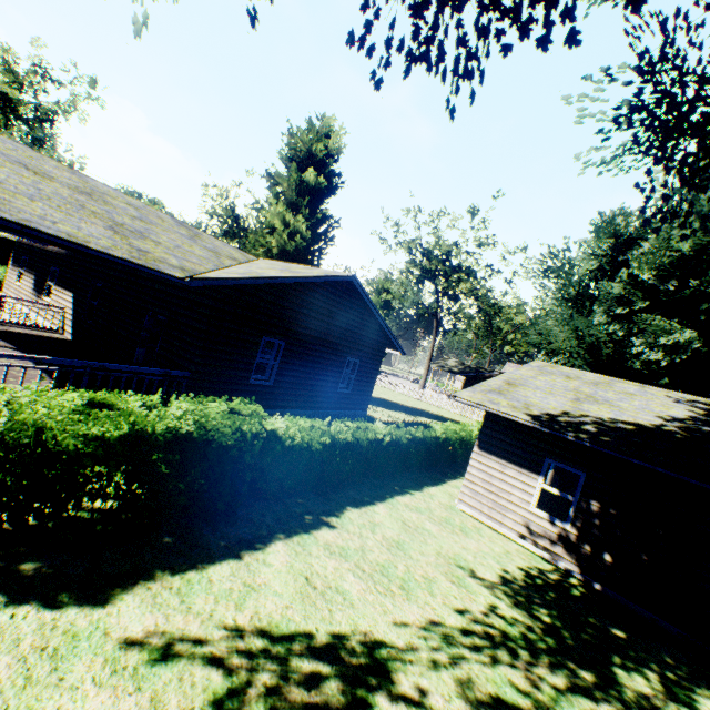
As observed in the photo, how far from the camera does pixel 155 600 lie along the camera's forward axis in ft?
16.1

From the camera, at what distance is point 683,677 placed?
6.67 meters

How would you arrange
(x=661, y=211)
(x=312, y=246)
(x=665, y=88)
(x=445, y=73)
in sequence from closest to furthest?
(x=445, y=73) → (x=665, y=88) → (x=661, y=211) → (x=312, y=246)

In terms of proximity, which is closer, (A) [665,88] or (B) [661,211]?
(A) [665,88]

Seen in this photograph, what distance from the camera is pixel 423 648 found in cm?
548

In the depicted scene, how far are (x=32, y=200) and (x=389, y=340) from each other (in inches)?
547

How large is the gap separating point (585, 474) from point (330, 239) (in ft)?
76.8

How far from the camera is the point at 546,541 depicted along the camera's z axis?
9.91 m

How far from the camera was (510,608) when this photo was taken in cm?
717

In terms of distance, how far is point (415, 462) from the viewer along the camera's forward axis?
13.7 meters

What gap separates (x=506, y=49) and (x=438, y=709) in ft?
32.8

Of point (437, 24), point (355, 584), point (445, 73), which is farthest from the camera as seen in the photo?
point (355, 584)

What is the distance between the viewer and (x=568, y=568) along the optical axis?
9.38 metres

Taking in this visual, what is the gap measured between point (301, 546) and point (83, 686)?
12.8 ft

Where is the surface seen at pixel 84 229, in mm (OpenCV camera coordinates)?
(-5606, -2613, 7367)

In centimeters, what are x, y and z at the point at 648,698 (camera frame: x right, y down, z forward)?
(485, 567, 586)

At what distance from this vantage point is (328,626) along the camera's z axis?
17.6ft

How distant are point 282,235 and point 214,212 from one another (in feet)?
100

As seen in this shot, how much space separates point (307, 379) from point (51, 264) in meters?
14.2

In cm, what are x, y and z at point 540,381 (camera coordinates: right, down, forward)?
(677, 95, 1294)

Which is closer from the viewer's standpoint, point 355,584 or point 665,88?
point 355,584

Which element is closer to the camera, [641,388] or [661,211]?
[661,211]

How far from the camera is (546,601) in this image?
25.6 feet
